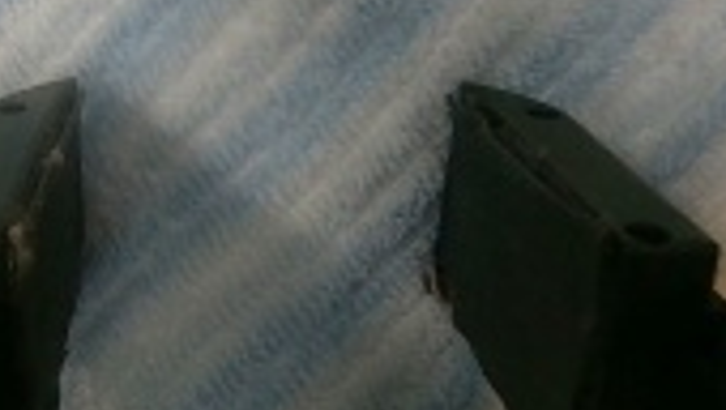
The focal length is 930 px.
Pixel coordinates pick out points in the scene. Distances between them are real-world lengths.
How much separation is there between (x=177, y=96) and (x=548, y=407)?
4.9 centimetres

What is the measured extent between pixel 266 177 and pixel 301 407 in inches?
0.94

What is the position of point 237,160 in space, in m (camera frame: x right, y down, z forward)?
(-0.014, -0.005, 0.099)

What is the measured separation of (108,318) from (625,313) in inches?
1.96

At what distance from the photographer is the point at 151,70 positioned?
102mm

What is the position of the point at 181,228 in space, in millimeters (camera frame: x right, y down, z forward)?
(-19, 3, 98)

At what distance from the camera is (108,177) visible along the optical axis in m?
0.098

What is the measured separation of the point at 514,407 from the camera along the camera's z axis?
8.7 centimetres

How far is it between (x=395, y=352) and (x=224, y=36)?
3.8 cm

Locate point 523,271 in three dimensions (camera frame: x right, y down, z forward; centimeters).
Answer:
(1.3, 0.6, 8.6)

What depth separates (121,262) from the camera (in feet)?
0.316

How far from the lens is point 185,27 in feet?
0.336

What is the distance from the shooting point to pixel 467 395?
9.9 cm

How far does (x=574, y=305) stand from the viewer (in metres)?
0.079

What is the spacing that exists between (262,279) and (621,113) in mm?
41

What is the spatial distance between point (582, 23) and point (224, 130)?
40mm

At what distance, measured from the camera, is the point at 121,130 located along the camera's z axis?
100 mm

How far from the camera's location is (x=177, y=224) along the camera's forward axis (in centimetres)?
9.8
